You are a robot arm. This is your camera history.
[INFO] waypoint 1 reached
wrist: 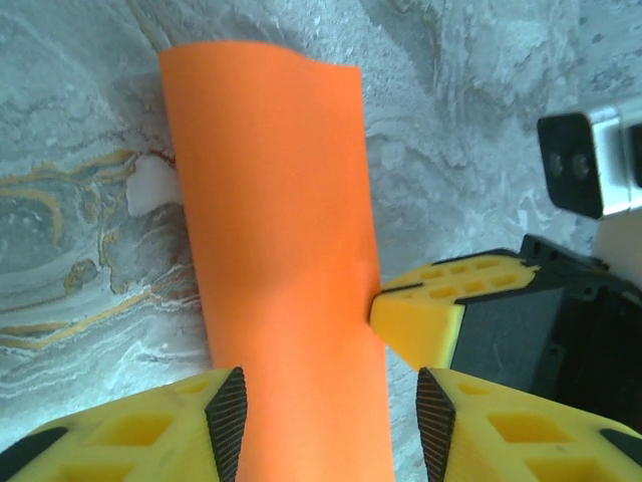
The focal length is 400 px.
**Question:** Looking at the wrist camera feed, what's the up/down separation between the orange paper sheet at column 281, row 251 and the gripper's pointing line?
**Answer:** 1.4 centimetres up

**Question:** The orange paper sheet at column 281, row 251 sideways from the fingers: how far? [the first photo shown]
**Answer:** 1.6 centimetres to the left

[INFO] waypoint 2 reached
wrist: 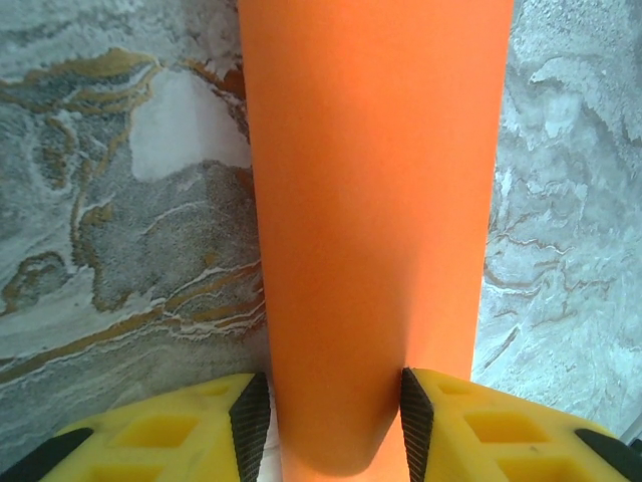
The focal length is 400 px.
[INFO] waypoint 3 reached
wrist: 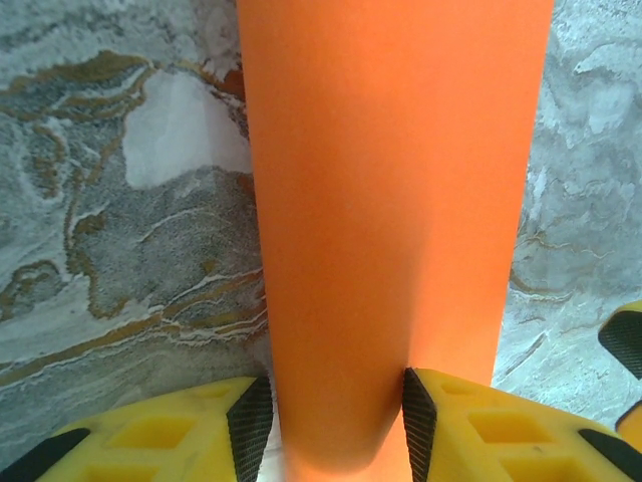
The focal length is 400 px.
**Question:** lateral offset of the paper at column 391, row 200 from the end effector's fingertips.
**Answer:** 1.1 centimetres to the right

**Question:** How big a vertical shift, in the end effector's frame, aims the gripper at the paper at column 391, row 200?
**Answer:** 4.7 centimetres up

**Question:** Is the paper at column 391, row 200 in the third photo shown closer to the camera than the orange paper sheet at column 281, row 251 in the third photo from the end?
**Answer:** yes

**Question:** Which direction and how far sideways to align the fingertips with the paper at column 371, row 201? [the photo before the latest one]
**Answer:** 0.7 centimetres to the right

